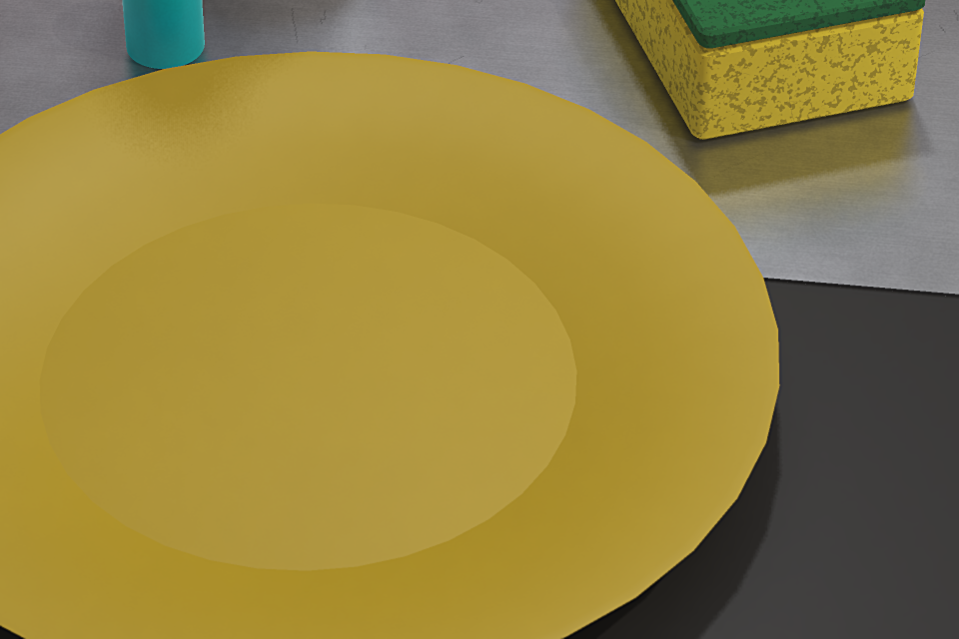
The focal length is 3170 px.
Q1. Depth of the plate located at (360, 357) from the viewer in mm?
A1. 798

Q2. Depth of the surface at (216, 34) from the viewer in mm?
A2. 905

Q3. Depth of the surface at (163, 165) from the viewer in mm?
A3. 845

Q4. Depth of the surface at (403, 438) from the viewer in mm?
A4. 777

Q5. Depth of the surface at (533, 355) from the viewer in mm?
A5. 799

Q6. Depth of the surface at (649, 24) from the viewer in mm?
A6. 887

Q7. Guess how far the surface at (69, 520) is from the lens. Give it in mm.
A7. 750

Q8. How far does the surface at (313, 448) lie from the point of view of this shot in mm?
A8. 774

